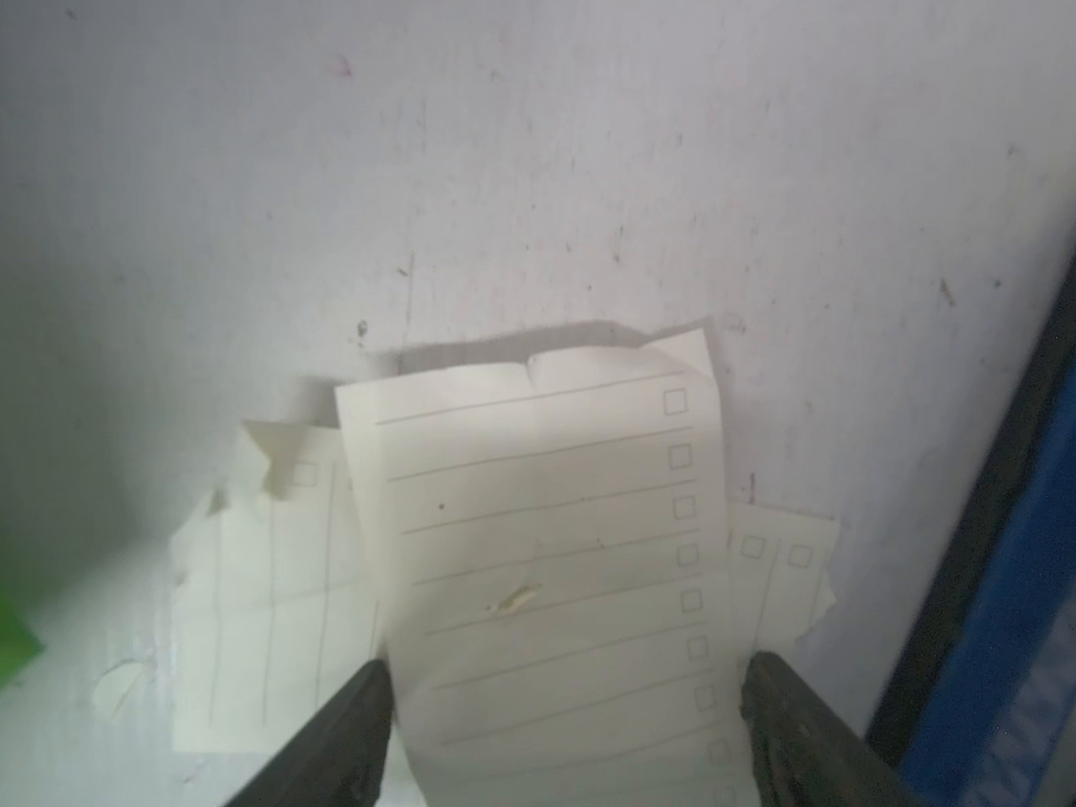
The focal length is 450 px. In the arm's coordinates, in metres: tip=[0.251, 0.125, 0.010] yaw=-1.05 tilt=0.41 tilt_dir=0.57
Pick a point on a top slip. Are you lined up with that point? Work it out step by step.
Top slip: pixel (551, 545)
Where the gripper would land: (560, 679)
Error right in the image ≈ -0.002 m
Error up in the image ≈ 0.027 m
Image right, in the arm's axes = (cos(yaw), sin(yaw)) = (cos(-1.05), sin(-1.05)) = (0.498, -0.867)
Image up, in the arm's axes = (-sin(yaw), cos(yaw)) = (0.867, 0.498)
Move = error right · image right + error up · image up = -0.002 · (0.498, -0.867) + 0.027 · (0.867, 0.498) = (0.022, 0.015) m
New position = tip + move = (0.251, 0.125) + (0.022, 0.015) = (0.273, 0.140) m
Distance to move = √(0.022² + 0.015²) = 0.027 m
Lined up (within 0.02 m)? 0.027 ≥ 0.02, so no
